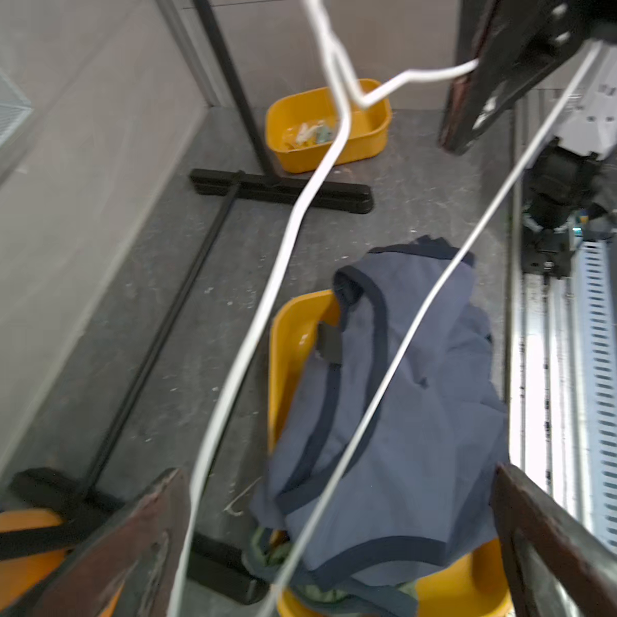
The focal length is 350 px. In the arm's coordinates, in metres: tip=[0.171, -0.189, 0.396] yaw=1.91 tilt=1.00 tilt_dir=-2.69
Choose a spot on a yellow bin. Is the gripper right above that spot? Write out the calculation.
Yellow bin: at (464, 590)
Spot straight below the gripper: (390, 502)
Offset right in the picture ~ 0.064 m
Offset up in the picture ~ -0.075 m
Picture right, in the arm's axes = (cos(yaw), sin(yaw)) = (cos(1.91), sin(1.91)) = (-0.333, 0.943)
Picture up, in the arm's axes = (-sin(yaw), cos(yaw)) = (-0.943, -0.333)
Move = offset right * picture right + offset up * picture up = 0.064 * (-0.333, 0.943) + (-0.075) * (-0.943, -0.333) = (0.049, 0.085) m
Goal = tip + move = (0.171, -0.189) + (0.049, 0.085) = (0.220, -0.104) m
Length of the move = sqrt(0.049**2 + 0.085**2) = 0.098 m
Lined up (within 0.02 m)? 0.098 >= 0.02, so no
